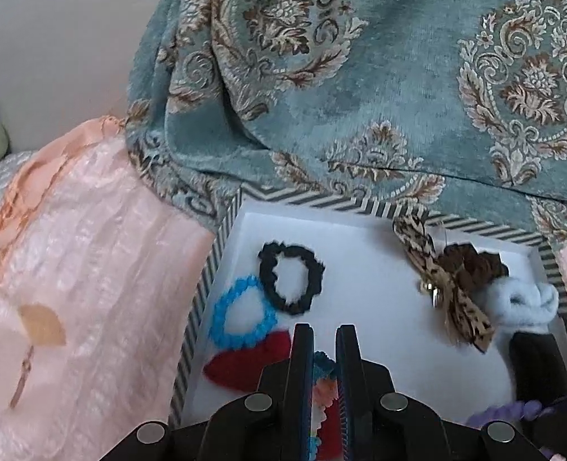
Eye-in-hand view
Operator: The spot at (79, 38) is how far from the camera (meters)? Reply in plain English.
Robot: Maybe 0.374 m.
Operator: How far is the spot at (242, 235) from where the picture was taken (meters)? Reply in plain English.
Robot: The spot at (242, 235) sits about 0.322 m away.
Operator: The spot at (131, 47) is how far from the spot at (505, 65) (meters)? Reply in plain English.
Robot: It comes to 0.457 m.
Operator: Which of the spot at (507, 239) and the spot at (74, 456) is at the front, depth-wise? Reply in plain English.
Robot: That would be the spot at (74, 456).
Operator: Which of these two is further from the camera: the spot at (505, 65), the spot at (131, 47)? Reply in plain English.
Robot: The more distant is the spot at (131, 47).
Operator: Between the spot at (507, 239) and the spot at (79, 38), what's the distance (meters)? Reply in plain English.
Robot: Approximately 0.600 m.
